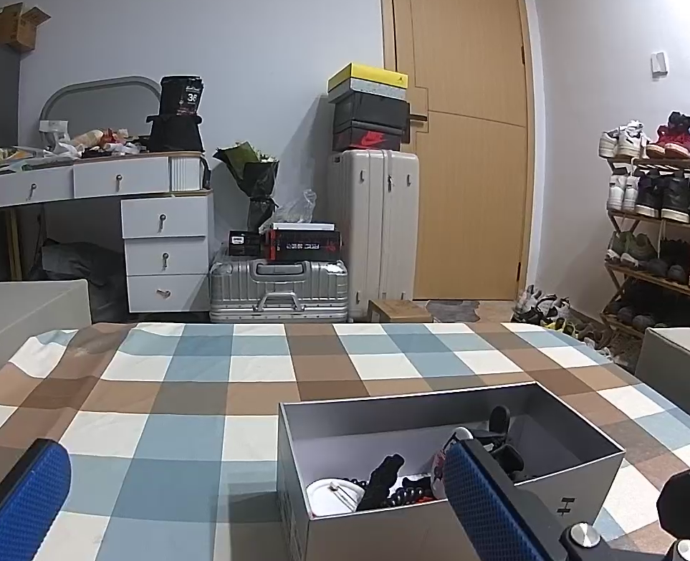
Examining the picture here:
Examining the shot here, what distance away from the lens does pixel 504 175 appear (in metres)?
2.337

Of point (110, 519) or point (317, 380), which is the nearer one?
point (110, 519)

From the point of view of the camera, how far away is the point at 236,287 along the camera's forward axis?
4.742ft

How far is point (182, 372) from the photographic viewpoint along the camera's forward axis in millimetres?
402

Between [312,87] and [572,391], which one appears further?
[312,87]

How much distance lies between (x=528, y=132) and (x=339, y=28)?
1183 mm

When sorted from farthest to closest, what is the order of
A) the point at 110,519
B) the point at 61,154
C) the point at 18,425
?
the point at 61,154
the point at 18,425
the point at 110,519

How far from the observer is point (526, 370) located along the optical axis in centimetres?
46.7

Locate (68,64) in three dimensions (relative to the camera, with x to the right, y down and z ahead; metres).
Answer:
(-1.304, -1.138, 1.697)

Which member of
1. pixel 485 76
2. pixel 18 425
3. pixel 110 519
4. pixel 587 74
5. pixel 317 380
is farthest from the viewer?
pixel 485 76

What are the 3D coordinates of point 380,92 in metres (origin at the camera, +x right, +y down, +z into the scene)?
(0.174, -0.777, 1.716)

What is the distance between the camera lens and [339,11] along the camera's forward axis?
195.7cm

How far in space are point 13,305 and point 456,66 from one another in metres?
2.334

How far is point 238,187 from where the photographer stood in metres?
1.984

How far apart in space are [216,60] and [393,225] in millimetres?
1162

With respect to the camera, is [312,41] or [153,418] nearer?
[153,418]

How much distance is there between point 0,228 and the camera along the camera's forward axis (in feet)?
4.999

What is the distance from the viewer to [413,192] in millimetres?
1714

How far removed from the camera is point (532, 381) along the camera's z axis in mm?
439

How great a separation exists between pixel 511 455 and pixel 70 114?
2.217 m

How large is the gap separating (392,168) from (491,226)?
3.169 ft

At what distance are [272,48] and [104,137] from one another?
0.918m

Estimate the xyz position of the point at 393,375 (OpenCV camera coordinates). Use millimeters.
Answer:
(50, 94, 436)
